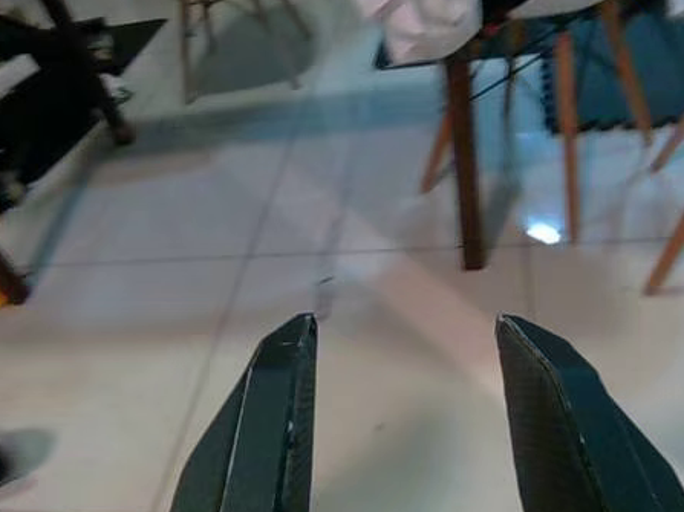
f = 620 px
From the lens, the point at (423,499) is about 870 millimeters away.
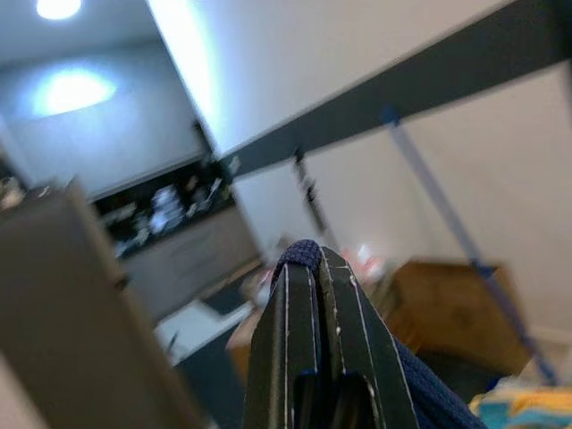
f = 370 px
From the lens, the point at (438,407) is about 89 millimeters away.
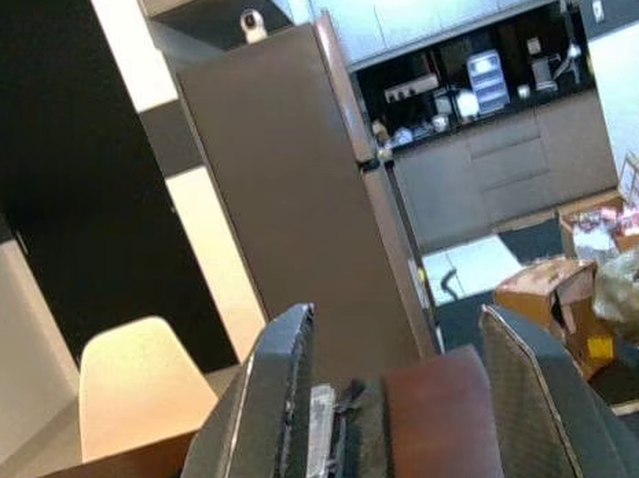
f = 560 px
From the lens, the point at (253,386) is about 81 millimeters away.
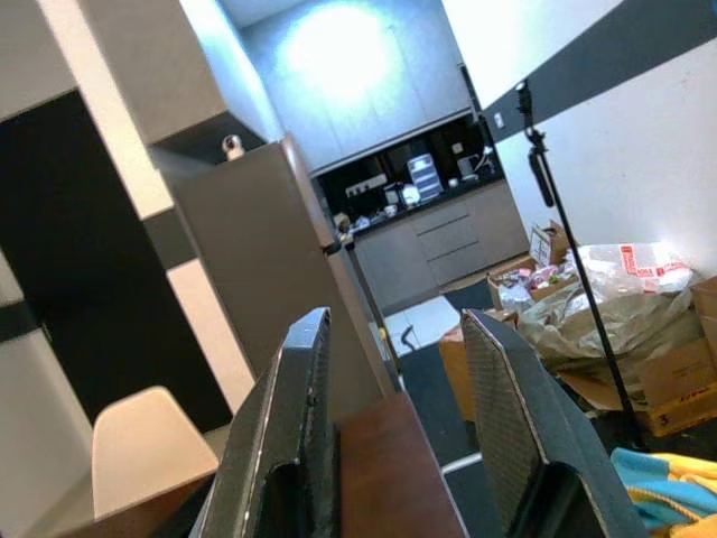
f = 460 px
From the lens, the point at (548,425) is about 71 millimeters away.
